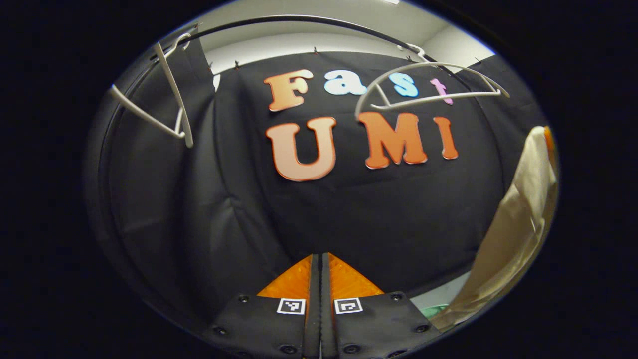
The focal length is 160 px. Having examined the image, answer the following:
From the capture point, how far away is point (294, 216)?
662mm

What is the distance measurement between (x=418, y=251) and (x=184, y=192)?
1097 mm

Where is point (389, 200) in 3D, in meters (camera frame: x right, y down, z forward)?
(0.303, 0.087, 0.624)

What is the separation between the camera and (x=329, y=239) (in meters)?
0.644

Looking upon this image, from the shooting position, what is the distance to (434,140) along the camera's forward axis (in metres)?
0.617

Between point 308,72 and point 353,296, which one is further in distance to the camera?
point 308,72

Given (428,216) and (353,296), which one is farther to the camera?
(428,216)

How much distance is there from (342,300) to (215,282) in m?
0.697

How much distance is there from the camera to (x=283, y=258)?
669 mm

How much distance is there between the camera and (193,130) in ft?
1.733

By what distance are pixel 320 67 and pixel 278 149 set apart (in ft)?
2.064

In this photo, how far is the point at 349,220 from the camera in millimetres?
637

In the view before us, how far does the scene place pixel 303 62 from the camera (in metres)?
0.716

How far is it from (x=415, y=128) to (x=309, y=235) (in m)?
0.750

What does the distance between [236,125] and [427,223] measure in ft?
3.638

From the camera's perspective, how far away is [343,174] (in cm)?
64.5

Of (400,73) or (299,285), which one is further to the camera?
(400,73)

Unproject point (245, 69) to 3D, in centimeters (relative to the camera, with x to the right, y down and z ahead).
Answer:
(-49.3, -87.1, 73.4)

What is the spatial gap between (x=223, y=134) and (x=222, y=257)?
66.5cm

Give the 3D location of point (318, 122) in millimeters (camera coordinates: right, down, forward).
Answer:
(3, -295, 658)

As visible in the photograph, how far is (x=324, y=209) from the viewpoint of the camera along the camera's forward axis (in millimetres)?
647
